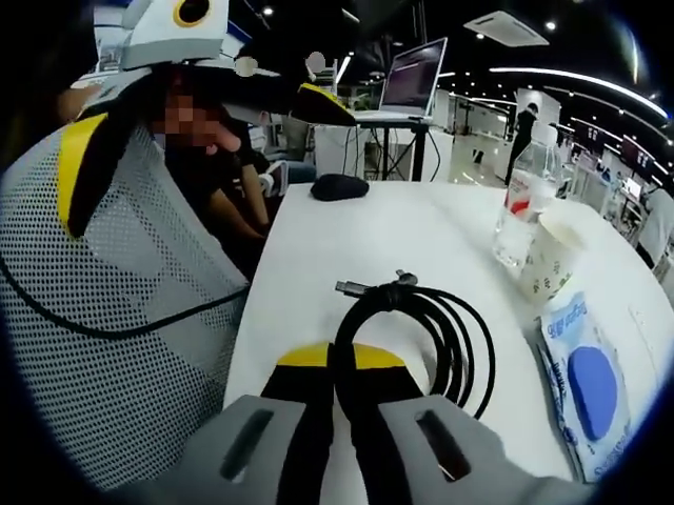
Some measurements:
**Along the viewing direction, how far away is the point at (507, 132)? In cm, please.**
331.0 centimetres.

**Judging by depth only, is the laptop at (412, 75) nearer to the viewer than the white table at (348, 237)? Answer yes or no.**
No.

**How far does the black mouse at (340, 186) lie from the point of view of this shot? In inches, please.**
14.3 inches.

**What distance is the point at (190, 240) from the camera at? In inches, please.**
6.1 inches.

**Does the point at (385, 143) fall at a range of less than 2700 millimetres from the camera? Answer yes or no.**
Yes.

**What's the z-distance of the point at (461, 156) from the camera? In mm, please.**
4091 millimetres.

